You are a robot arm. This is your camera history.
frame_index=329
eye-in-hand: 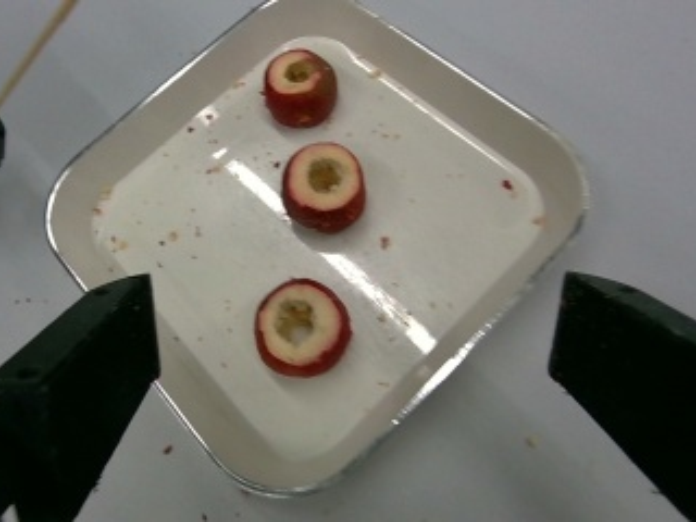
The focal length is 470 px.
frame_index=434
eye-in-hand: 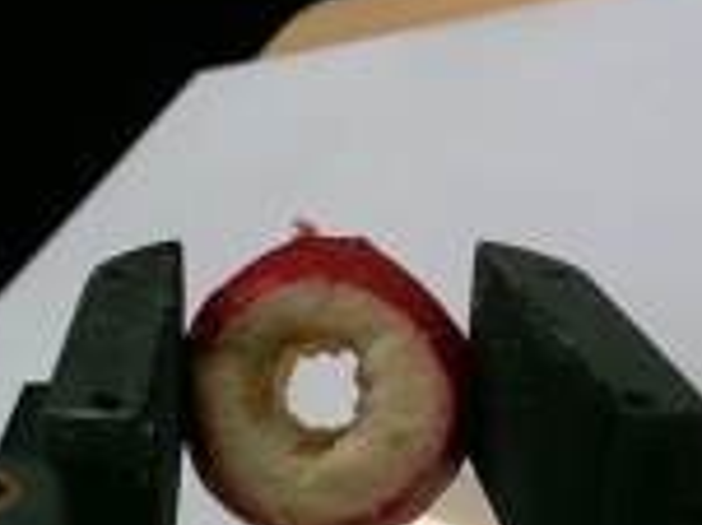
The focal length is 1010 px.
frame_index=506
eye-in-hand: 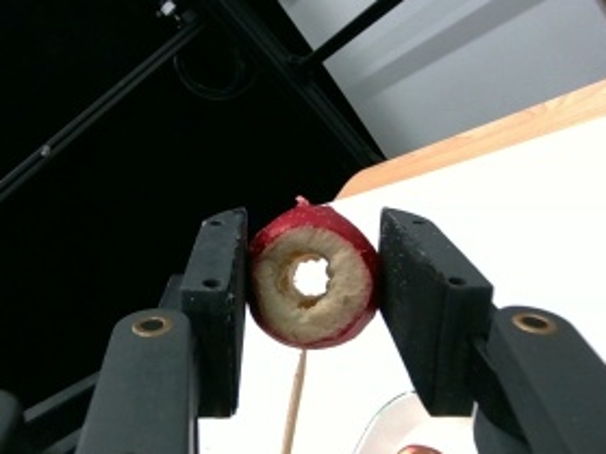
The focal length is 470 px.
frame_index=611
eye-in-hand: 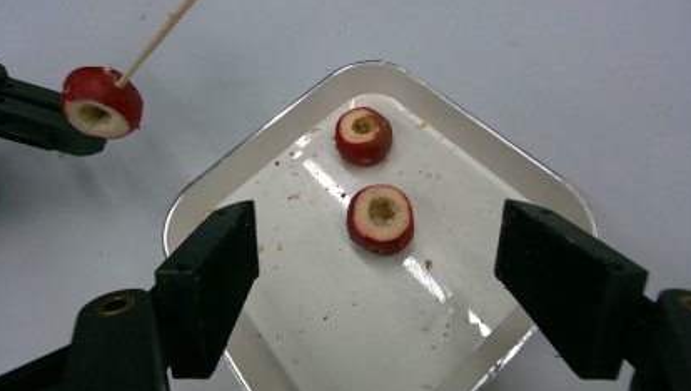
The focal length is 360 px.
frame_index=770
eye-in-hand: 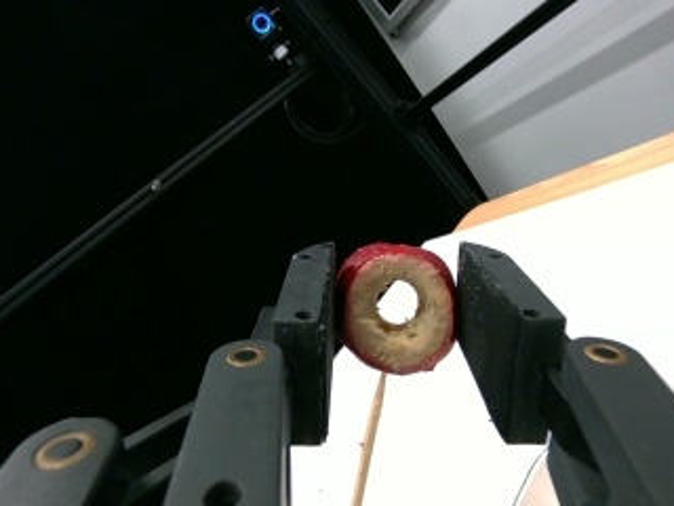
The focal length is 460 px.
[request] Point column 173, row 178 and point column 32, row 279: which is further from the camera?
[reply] Point column 173, row 178
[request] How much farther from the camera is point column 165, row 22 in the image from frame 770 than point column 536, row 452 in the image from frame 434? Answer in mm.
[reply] 1259 mm
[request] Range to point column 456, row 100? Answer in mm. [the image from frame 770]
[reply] 1717 mm
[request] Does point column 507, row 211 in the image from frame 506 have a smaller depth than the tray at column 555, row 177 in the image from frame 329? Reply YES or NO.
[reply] NO
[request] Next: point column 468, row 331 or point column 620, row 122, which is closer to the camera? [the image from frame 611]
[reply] Point column 468, row 331
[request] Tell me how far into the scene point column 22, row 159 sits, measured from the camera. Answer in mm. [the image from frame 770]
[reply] 1123 mm
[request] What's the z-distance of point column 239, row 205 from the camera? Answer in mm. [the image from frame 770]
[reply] 1372 mm
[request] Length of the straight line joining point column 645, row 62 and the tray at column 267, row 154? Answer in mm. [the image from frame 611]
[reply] 204 mm
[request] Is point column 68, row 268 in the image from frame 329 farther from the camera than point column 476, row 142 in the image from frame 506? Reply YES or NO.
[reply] NO
